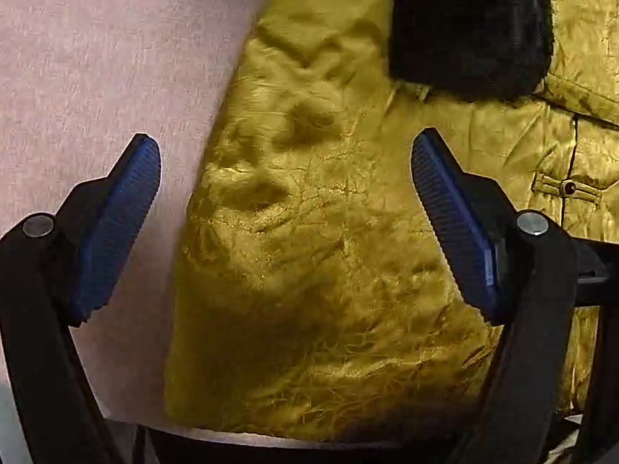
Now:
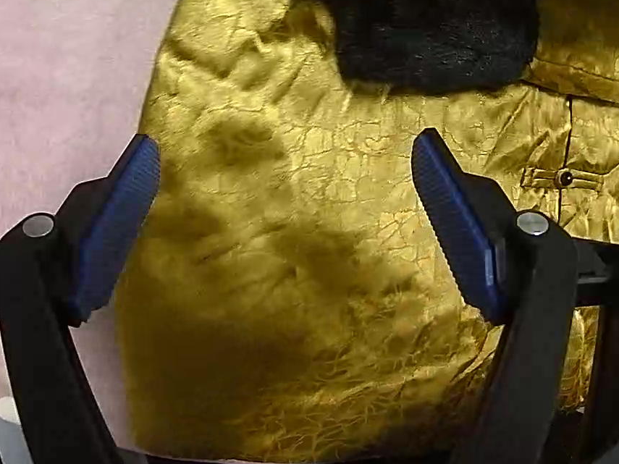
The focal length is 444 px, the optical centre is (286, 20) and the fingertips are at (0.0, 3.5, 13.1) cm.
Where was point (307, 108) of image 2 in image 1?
[361, 99]
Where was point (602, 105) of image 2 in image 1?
[603, 126]
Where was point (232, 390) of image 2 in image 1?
[272, 358]
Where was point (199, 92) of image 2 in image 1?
[283, 77]
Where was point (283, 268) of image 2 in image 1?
[332, 241]
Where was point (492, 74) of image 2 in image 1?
[512, 84]
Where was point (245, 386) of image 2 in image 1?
[283, 355]
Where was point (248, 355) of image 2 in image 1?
[291, 323]
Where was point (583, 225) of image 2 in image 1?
[583, 232]
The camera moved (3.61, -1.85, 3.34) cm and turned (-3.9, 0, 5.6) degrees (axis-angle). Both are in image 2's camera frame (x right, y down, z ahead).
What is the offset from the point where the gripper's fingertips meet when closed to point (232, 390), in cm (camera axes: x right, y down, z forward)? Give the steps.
Match in image 1: (272, 358)
Lens distortion: too large to triangulate
Estimated depth ≈ 16.8 cm
Right of the camera ≈ -2.8 cm
Down from the camera ≈ 19.0 cm
Offset = (right, down, depth) - fingertips = (-2.8, 19.0, 16.8) - (0.0, 3.5, 13.1) = (-2.8, 15.5, 3.7) cm
Between the fingers? no
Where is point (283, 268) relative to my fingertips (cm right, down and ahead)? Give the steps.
Match in image 1: (332, 241)
Lens distortion: too large to triangulate
Estimated depth ≈ 18.5 cm
Right of the camera ≈ -0.1 cm
Down from the camera ≈ 11.6 cm
Offset = (right, down, depth) - fingertips = (-0.1, 11.6, 18.5) - (0.0, 3.5, 13.1) = (-0.1, 8.1, 5.4) cm
Between the fingers? no
